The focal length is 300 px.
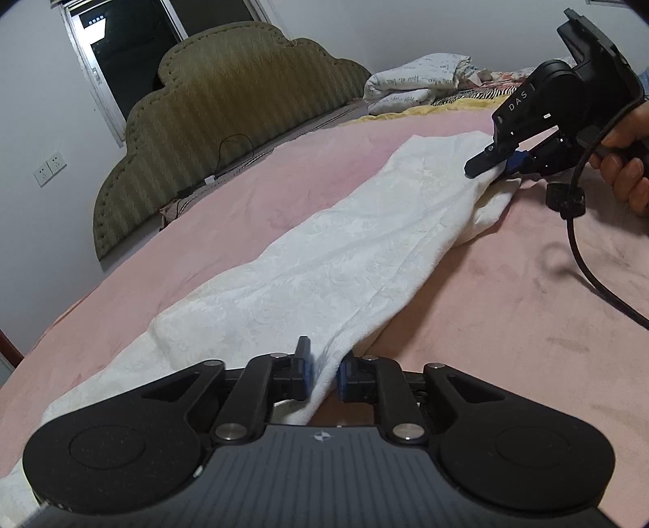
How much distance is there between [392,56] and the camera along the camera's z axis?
1713 mm

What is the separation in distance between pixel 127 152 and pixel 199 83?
50.5 cm

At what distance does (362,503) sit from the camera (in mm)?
44

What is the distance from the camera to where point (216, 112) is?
1.324 metres

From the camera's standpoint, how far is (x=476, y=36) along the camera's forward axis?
1153mm

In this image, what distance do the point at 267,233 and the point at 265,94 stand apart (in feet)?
4.792

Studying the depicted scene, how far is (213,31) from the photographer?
1175 mm

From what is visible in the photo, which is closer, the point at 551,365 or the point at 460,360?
the point at 551,365

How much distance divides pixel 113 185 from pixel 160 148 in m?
0.288

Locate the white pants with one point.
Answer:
(308, 263)

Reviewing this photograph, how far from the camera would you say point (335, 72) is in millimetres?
1667

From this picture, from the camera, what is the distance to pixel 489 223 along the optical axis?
7.51 inches

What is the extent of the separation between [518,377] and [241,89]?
5.591 ft

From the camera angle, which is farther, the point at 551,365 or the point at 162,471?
the point at 551,365

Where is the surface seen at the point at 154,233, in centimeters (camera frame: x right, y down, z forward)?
(-80.9, -20.2, 131.0)

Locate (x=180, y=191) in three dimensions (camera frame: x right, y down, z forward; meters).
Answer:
(-0.612, -0.362, 1.189)

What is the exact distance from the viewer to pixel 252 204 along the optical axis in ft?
1.618

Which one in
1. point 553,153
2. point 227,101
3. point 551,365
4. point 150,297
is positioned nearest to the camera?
point 551,365
